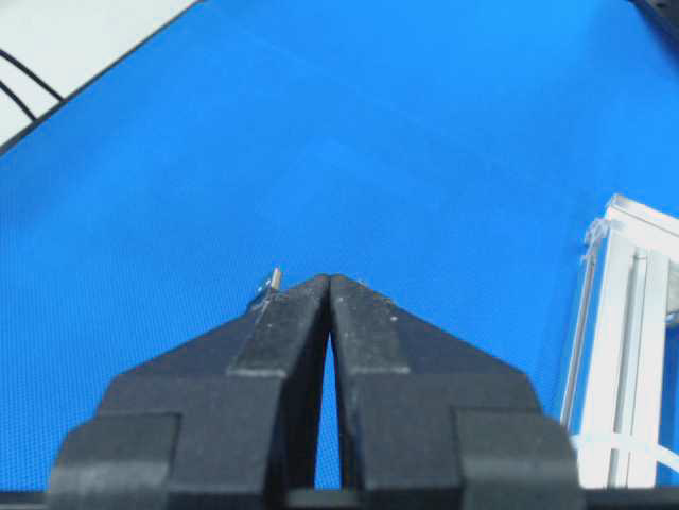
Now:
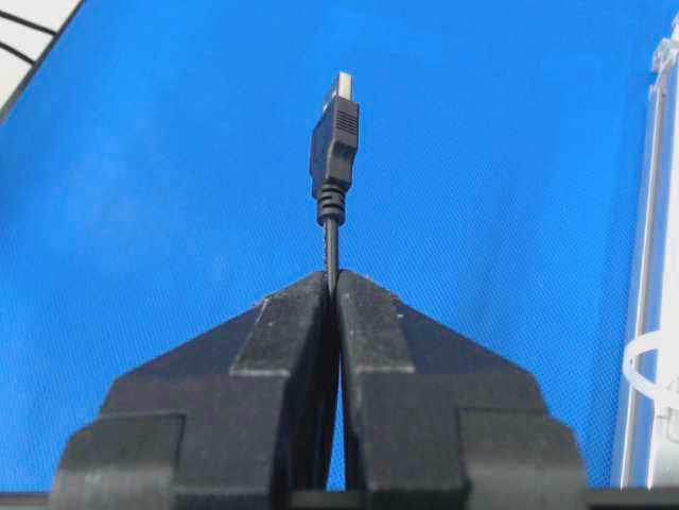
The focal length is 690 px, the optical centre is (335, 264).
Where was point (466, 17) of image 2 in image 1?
[432, 167]
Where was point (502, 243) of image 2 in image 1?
hidden
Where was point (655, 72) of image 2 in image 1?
[586, 244]
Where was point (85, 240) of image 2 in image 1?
[48, 279]
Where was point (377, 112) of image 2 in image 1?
[345, 225]
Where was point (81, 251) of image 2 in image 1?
[42, 288]
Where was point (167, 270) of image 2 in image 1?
[123, 322]
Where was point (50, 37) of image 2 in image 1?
[56, 101]
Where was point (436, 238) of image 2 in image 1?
hidden
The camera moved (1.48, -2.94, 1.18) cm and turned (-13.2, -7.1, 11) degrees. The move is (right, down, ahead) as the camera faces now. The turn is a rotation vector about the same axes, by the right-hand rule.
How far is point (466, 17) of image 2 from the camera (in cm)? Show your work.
Match in image 1: (432, 167)
Lens distortion: small
With the camera's turn undone = (432, 167) rotated by (13.2, 7.1, -11) degrees = (492, -35)
Shift in y = -35 - 17 = -52 px
Pixels from centre = -35 - 264 = -299 px
Depth = (focal length * move down - pixels from centre * move ahead) / shift = (690 * (-2.94) - (-299) * 1.18) / (-52) = (-2028.6 - (-352.82)) / (-52) = -1675.78 / (-52) = 32.2 cm
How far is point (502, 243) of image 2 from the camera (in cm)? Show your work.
Match in image 1: hidden, so can't triangulate
Estimated depth ≈ 25.9 cm
